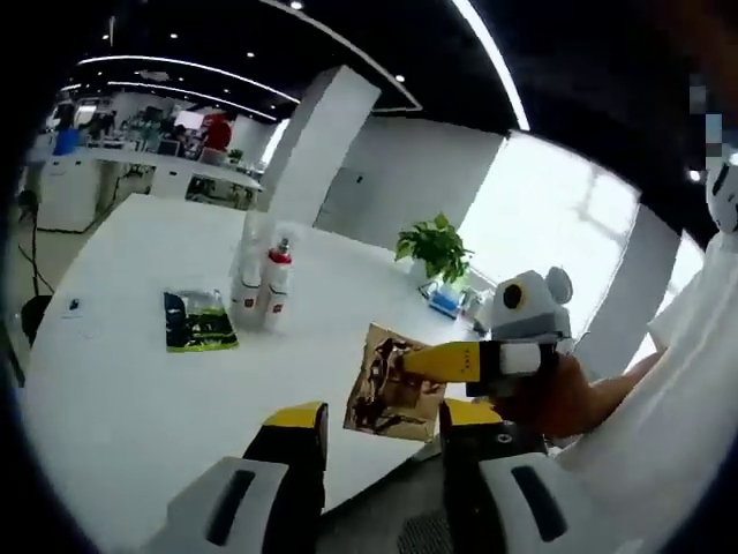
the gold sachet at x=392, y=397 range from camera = 127mm.
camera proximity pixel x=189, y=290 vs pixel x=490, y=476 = Pixel x=490, y=476.
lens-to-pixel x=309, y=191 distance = 2600mm.
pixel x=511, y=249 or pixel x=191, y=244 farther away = Pixel x=511, y=249.
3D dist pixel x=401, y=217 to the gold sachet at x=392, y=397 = 2923mm.
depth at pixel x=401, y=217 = 2873mm.
